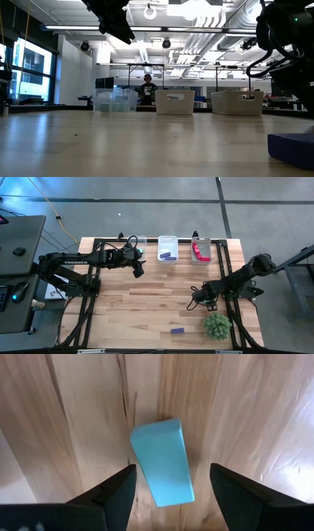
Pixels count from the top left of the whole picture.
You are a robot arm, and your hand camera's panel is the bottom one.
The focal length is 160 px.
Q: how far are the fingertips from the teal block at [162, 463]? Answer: 19 mm
